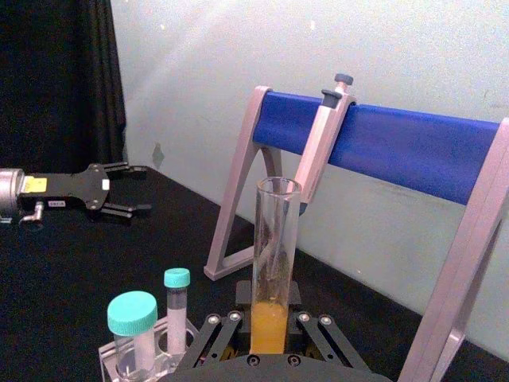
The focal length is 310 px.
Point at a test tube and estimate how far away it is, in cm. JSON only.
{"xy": [177, 278], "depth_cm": 25.8}
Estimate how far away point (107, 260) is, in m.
0.479
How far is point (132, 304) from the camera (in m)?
0.227
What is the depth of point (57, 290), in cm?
40.7
